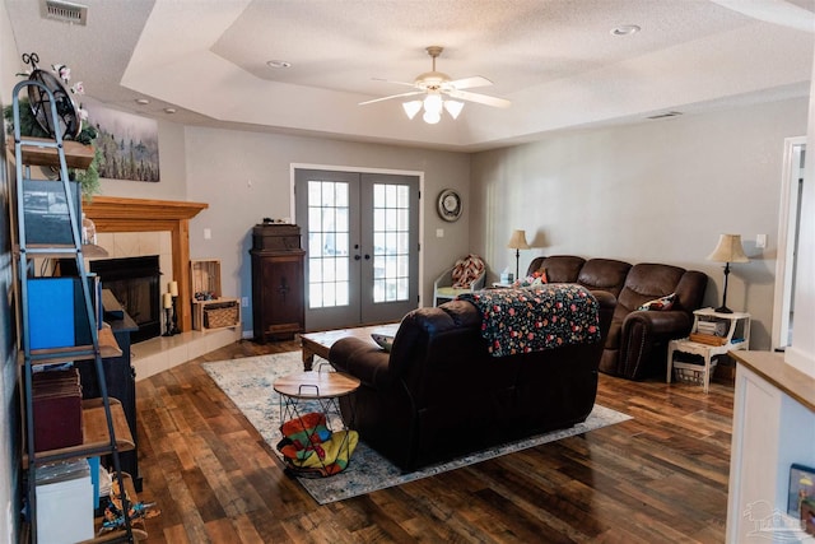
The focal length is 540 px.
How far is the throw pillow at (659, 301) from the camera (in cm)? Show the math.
Edge pixels: (637, 309), (676, 296)
True size: about 38.0 cm
Size in the image = sqrt((676 - 637)^2 + (309 - 296)^2) = 41 px
Distance from the camera = focal length * true size / size in the image = 540 * 38.0 / 41 = 500.5 cm
